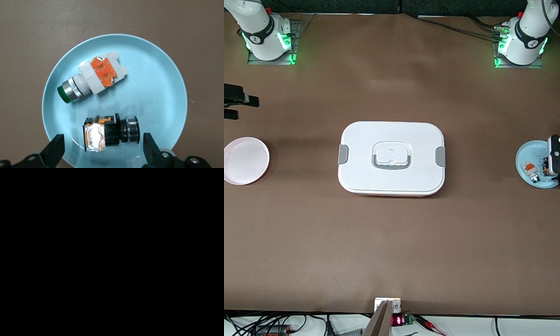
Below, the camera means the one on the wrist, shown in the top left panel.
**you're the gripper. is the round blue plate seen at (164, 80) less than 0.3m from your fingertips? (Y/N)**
Y

